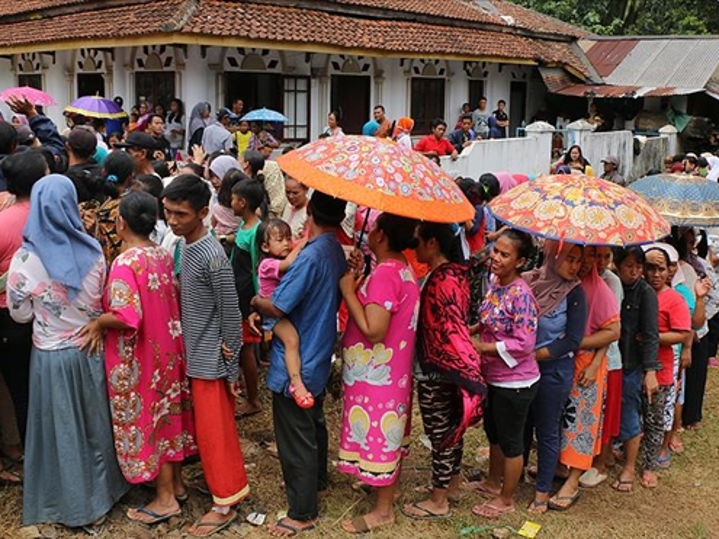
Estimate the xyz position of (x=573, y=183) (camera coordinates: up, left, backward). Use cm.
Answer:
(44, -111, -393)

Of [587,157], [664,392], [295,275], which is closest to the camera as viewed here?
[295,275]

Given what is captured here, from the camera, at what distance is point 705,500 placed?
181 inches

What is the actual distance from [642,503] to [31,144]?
4.97 metres

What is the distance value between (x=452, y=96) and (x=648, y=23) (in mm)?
12268

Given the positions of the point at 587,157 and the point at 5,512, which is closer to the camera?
the point at 5,512

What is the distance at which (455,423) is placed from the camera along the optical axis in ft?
12.9

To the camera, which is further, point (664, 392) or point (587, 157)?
point (587, 157)

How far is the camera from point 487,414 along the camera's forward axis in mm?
4159

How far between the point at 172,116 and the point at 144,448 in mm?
8740

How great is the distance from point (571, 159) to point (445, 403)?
25.3ft

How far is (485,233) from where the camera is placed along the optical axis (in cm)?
643

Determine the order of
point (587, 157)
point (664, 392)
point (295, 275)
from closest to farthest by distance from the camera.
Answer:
1. point (295, 275)
2. point (664, 392)
3. point (587, 157)

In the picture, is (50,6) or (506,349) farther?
(50,6)

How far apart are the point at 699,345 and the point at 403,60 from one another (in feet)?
35.4

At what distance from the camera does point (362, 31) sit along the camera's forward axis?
1298 centimetres

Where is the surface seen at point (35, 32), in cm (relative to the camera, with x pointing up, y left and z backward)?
(414, 567, -1330)

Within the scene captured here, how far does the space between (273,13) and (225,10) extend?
978 millimetres

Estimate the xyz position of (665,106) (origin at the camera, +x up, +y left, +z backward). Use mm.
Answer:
(3774, -7110, -17530)

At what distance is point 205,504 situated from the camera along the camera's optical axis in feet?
13.3

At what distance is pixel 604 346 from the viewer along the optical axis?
4.16 metres

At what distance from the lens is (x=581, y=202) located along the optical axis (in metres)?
3.77

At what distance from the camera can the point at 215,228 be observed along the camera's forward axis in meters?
5.43
